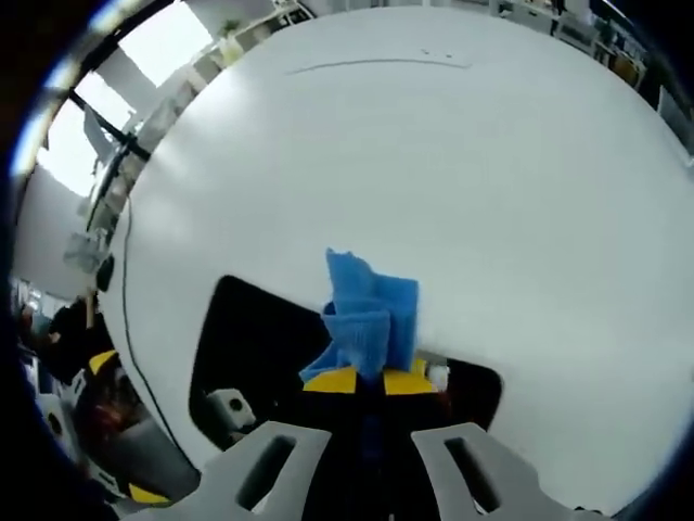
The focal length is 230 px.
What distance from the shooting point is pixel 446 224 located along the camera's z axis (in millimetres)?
150

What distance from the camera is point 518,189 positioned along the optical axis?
0.14m

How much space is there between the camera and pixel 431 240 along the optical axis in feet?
0.49

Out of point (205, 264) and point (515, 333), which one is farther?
point (205, 264)

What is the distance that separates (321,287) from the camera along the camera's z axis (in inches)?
6.20

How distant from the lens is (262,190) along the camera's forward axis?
0.20 m

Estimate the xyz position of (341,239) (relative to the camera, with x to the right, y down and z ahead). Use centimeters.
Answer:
(-1.3, -1.9, 16.4)

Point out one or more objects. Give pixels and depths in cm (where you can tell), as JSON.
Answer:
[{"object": "blue cloth", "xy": [369, 320], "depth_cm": 9.7}, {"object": "mirror", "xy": [244, 342]}]

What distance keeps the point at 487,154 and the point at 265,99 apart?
326mm

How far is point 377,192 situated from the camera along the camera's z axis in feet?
0.55

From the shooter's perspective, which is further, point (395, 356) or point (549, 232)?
point (549, 232)

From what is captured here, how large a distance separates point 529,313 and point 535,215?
0.248ft

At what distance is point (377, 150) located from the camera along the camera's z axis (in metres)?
0.18

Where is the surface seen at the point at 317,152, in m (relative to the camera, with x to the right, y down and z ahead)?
(-0.040, -0.108, 0.197)

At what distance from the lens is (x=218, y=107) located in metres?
0.32

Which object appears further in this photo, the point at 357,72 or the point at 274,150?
the point at 357,72

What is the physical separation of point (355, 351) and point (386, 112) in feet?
0.72

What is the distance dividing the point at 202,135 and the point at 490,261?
469 millimetres
